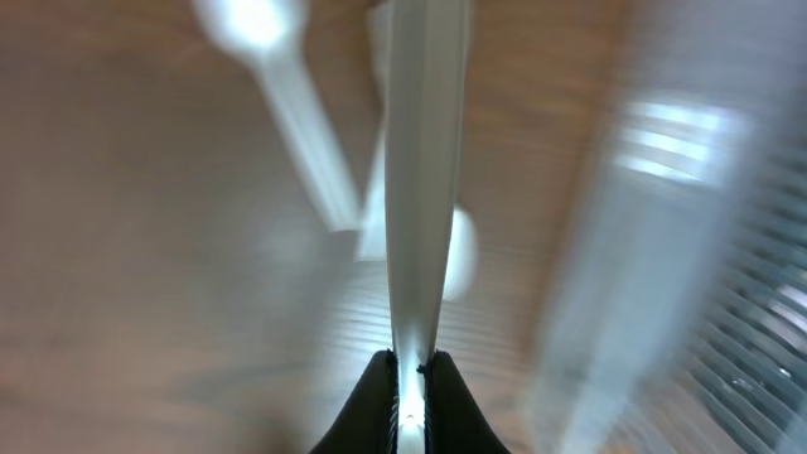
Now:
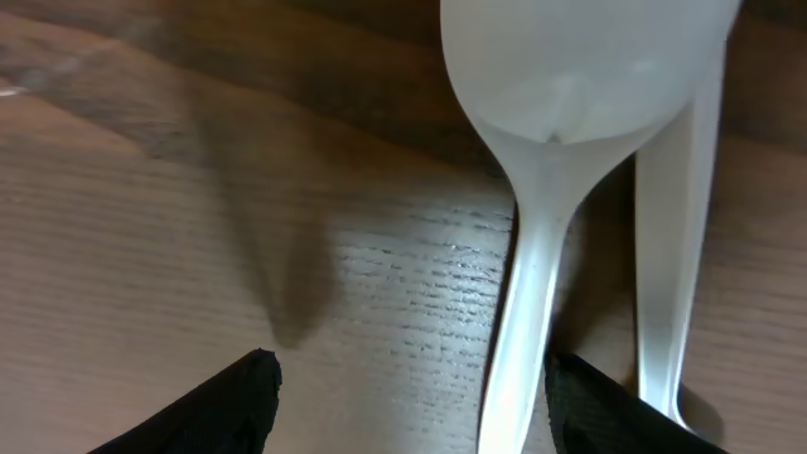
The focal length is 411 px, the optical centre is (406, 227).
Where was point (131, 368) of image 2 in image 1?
[177, 201]
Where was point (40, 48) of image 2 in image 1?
[186, 51]
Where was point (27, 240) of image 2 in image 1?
[150, 127]
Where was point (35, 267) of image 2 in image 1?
[148, 141]
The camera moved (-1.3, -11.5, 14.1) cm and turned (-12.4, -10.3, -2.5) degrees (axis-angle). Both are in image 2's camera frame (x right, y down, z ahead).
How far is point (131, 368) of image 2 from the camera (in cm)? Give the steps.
Match in image 1: (177, 201)
Lens distortion: small
With the camera's turn undone = (177, 201) rotated by (12.4, 10.3, 2.5) degrees = (263, 106)
Parallax in y = 106 - 368 = -262 px
Pixels from centre = 106 - 227 = -121 px
Depth = (focal length * move down - pixels from centre * move ahead) / parallax = (411 * (-11.5) - (-121) * 14.1) / (-262) = (-4726.5 - (-1706.1)) / (-262) = -3020.4 / (-262) = 11.5 cm
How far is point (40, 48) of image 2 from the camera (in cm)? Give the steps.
Match in image 1: (186, 51)
Lens distortion: small
With the camera's turn undone = (186, 51) rotated by (12.4, 10.3, 2.5) degrees = (263, -56)
Parallax in x = 263 - 40 = 223 px
Pixels from centre = 263 - 406 = -143 px
Depth = (focal length * move right - pixels from centre * move ahead) / parallax = (411 * (-1.3) - (-143) * 14.1) / 223 = (-534.3 - (-2016.3)) / 223 = 1482 / 223 = 6.6 cm
